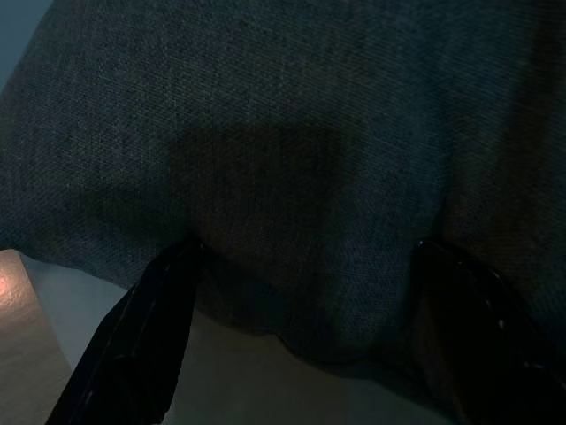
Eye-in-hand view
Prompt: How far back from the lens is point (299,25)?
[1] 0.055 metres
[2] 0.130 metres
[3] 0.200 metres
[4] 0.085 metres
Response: 4

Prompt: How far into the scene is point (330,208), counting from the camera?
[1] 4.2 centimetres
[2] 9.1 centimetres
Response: 2

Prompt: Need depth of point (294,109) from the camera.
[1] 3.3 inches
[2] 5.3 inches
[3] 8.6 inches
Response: 1

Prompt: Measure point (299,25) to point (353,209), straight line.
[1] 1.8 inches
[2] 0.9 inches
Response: 1

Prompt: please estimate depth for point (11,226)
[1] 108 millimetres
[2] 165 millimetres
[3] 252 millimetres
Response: 1

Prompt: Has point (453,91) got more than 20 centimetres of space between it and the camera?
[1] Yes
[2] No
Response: 2

